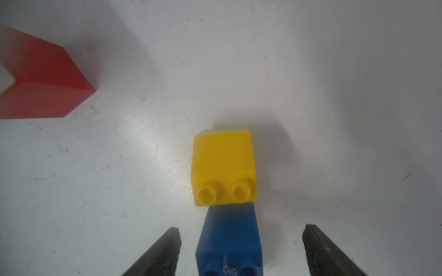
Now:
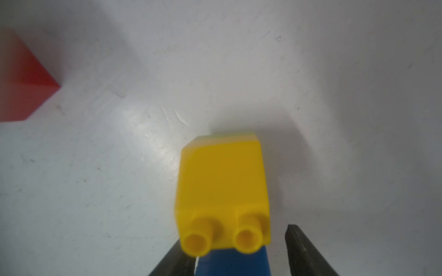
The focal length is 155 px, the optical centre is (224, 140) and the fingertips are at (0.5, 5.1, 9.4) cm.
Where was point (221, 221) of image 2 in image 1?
[223, 183]
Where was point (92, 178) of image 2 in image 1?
[115, 165]
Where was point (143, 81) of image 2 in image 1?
[160, 87]
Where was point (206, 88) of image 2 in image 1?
[210, 93]
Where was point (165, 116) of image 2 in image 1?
[177, 115]
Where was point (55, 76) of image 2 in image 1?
[92, 82]
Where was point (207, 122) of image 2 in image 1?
[210, 120]
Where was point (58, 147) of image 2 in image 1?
[89, 139]
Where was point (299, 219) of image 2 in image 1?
[285, 201]
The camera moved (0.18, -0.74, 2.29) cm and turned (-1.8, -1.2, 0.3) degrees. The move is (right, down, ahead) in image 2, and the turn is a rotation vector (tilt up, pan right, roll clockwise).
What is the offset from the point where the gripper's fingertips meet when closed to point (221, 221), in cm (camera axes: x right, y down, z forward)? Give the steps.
Same point in image 1: (223, 183)
Lens distortion: small
Corrected for the turn = (223, 183) rotated by (1.8, 1.2, -0.3) degrees = (226, 178)
Parallax in y = 178 - 221 = -43 px
Pixels from centre = 178 - 140 = 38 px
Depth = (focal length * move down - pixels from centre * move ahead) / parallax = (155 * (-0.74) - 38 * 2.29) / (-43) = (-114.7 - 87.02) / (-43) = -201.72 / (-43) = 4.7 cm
Right of the camera ≈ -0.1 cm
Down from the camera ≈ 2.3 cm
Offset = (right, down, depth) - fingertips = (-0.1, 2.3, 4.7) - (0.5, 5.1, 9.4) = (-0.6, -2.8, -4.7) cm
Between the fingers? no
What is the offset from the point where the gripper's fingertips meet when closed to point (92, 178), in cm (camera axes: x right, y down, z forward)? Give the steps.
Same point in image 1: (115, 165)
Lens distortion: small
Corrected for the turn = (115, 165) rotated by (1.8, 1.2, -0.3) degrees = (120, 160)
Parallax in x = 120 - 92 = 28 px
Pixels from centre = 120 - 224 = -104 px
Depth = (focal length * move right - pixels from centre * move ahead) / parallax = (155 * 0.18 - (-104) * 2.29) / 28 = (27.9 - (-238.16)) / 28 = 266.06 / 28 = 9.5 cm
Right of the camera = (x - centre x) * depth / focal length = (92 - 224) * 9.5 / 155 = -8.1 cm
Down from the camera = (y - centre y) * depth / focal length = (178 - 140) * 9.5 / 155 = 2.3 cm
Offset = (right, down, depth) - fingertips = (-8.1, 2.3, 9.5) - (0.5, 5.1, 9.4) = (-8.6, -2.8, 0.1) cm
Between the fingers? no
